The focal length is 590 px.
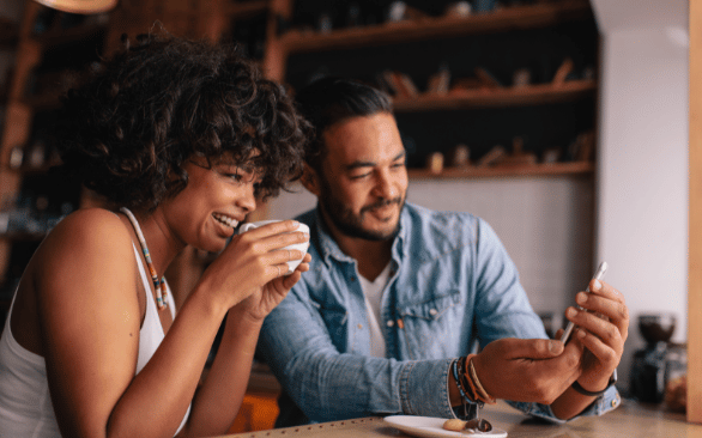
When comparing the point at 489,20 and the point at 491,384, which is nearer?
the point at 491,384

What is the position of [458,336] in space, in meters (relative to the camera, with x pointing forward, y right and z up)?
(1.54, 0.28, -0.31)

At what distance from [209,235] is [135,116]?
0.29 m

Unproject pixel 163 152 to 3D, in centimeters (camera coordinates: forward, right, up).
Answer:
(122, -39, 14)

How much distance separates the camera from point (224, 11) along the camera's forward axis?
172 inches

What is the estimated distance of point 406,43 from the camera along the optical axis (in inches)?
161

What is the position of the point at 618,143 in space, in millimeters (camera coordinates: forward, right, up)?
(3209, 1443, 410)

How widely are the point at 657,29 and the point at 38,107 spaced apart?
471 cm

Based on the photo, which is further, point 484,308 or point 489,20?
point 489,20

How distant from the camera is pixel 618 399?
129cm

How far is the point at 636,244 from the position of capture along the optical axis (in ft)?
10.2

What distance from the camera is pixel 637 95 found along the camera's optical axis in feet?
10.6

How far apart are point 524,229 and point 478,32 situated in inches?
52.8

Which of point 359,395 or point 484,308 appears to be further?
point 484,308

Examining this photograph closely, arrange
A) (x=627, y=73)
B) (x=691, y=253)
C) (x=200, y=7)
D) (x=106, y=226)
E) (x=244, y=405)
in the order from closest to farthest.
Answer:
(x=106, y=226) < (x=691, y=253) < (x=244, y=405) < (x=627, y=73) < (x=200, y=7)

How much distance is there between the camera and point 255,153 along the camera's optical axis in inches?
51.3

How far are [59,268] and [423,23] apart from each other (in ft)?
10.9

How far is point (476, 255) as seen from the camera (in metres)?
1.58

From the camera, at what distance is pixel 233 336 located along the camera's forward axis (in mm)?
1267

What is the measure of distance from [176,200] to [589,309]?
32.8 inches

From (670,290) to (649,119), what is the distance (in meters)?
0.91

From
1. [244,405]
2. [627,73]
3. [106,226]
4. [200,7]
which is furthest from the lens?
[200,7]

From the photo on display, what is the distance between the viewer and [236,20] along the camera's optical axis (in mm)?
4534
